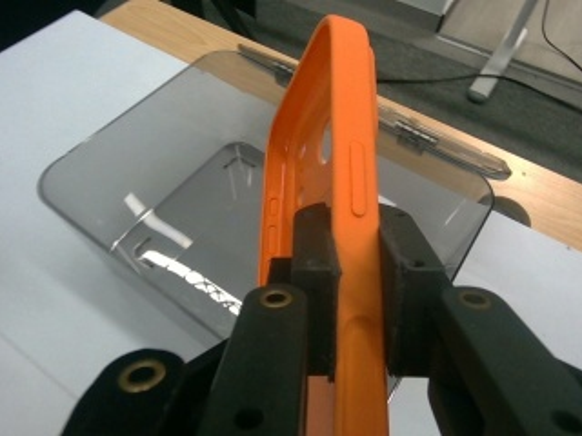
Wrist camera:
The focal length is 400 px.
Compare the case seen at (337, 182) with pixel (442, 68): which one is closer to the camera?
the case seen at (337, 182)
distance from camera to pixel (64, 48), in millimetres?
~454 mm
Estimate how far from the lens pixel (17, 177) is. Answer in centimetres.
~35.7 cm
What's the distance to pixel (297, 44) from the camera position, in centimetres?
~158.7 cm
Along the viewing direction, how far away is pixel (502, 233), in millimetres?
~326 mm
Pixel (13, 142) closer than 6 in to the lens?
no
